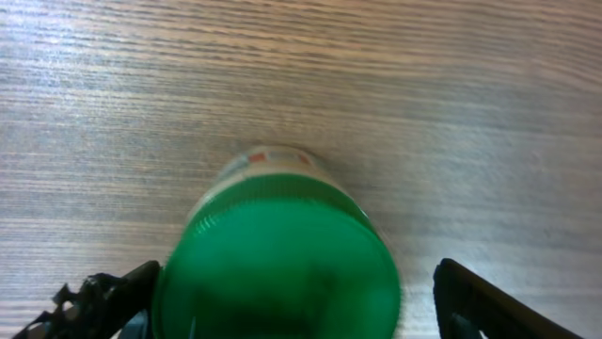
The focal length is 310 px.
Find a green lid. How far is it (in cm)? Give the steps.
Position in the image: (278, 272)
Edge pixels: (172, 257), (389, 257)
Apparent size = 389 − 172 = 217 px
Physical size ≈ 5.3 cm
Depth = focal length × physical size ÷ apparent size = 310 × 5.3 ÷ 217 = 7.6 cm
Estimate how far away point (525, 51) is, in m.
0.15
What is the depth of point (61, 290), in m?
0.15
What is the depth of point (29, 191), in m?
0.15
